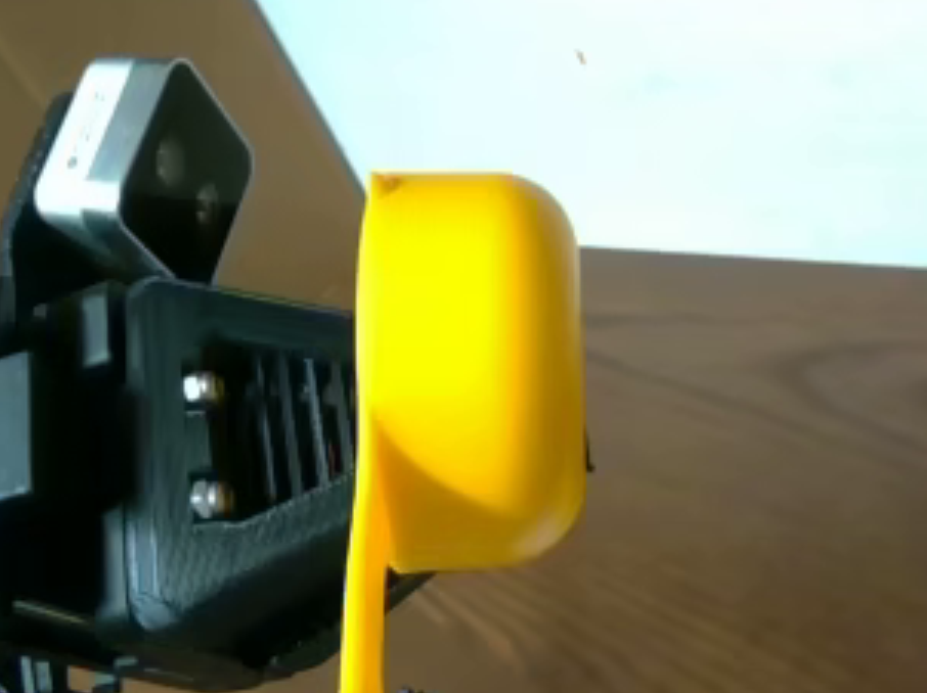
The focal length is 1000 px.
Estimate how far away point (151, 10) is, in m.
0.87
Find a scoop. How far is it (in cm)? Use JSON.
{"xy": [468, 283], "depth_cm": 11.5}
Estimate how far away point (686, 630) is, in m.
0.50
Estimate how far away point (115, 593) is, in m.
0.17
